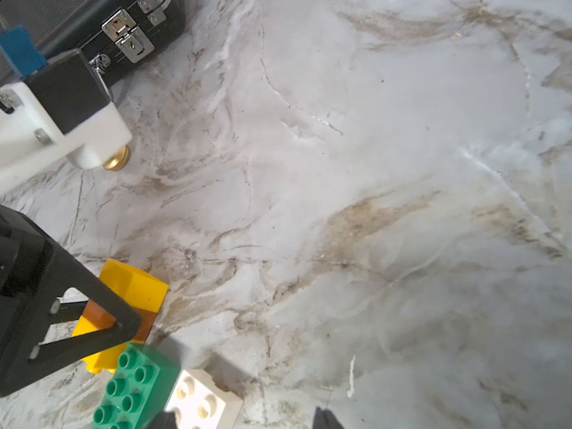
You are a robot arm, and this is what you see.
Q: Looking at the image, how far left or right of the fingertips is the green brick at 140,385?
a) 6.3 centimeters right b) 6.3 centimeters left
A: b
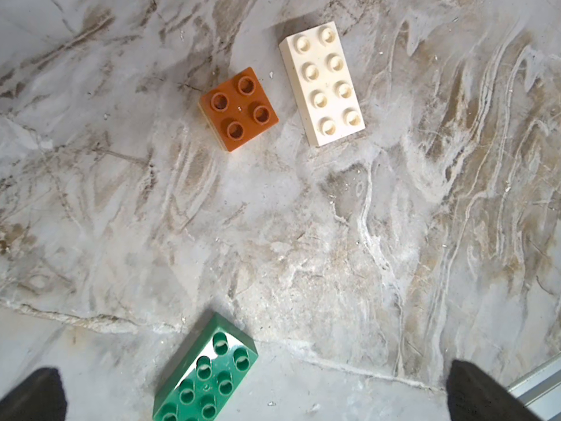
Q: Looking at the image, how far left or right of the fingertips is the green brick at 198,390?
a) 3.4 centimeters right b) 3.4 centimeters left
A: b
